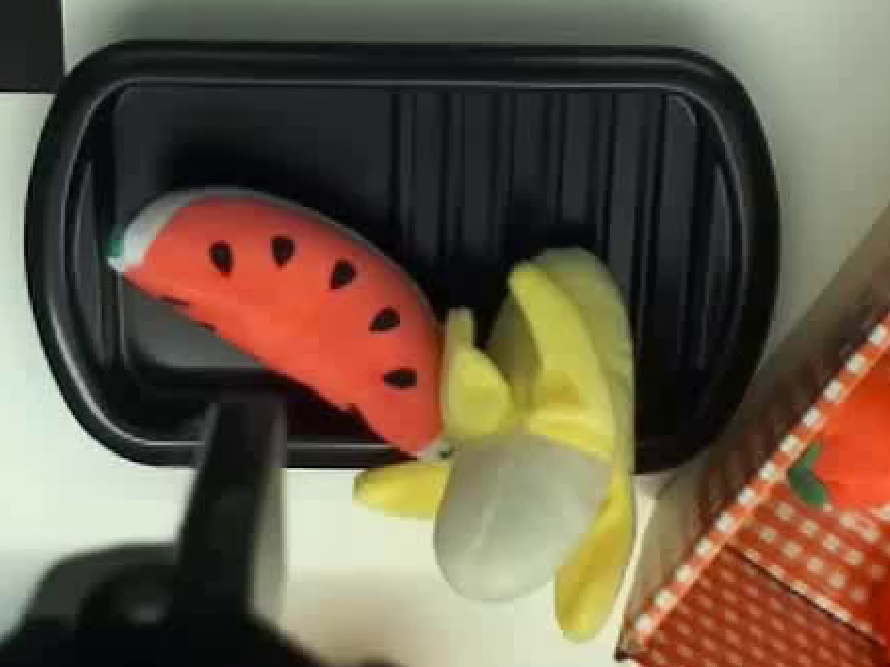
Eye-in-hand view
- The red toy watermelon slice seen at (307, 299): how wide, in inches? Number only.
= 2.1
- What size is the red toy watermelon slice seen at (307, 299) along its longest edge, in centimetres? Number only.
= 11.1
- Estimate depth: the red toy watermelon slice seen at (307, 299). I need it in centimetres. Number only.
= 49.8
